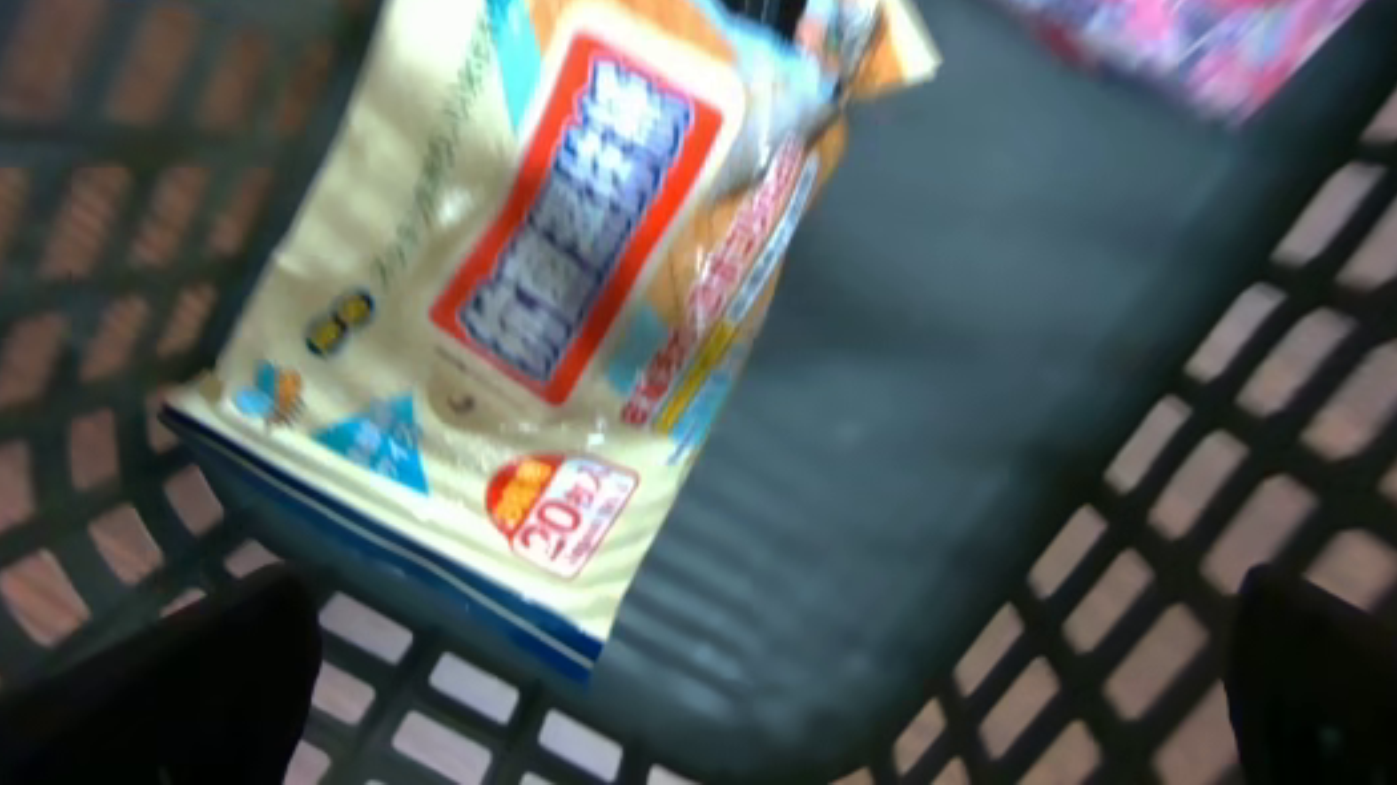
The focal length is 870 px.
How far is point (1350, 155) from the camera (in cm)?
21.9
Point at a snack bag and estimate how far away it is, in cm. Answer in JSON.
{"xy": [466, 387], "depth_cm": 21.7}
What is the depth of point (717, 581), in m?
0.264
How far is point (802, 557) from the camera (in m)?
0.262
